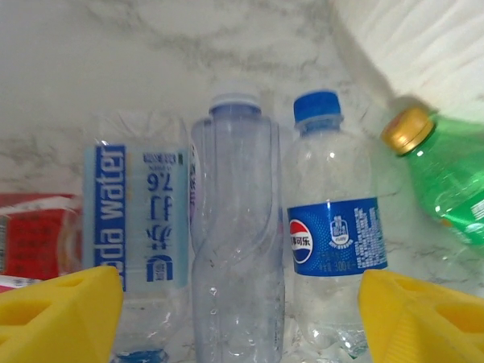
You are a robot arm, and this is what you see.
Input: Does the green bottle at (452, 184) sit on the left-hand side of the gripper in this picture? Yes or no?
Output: no
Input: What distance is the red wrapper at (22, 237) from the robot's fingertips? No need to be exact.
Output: 5 inches
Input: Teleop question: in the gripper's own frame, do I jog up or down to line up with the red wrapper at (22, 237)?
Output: down
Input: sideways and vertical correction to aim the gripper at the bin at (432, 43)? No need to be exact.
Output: 4 inches to the right, 2 inches up
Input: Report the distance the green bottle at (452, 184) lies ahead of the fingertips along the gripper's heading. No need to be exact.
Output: 4 inches
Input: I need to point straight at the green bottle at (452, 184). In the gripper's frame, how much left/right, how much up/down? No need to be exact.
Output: 5 inches to the right, 1 inch down
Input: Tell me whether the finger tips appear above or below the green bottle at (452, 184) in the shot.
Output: below
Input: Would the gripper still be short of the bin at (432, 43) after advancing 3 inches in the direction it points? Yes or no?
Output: yes
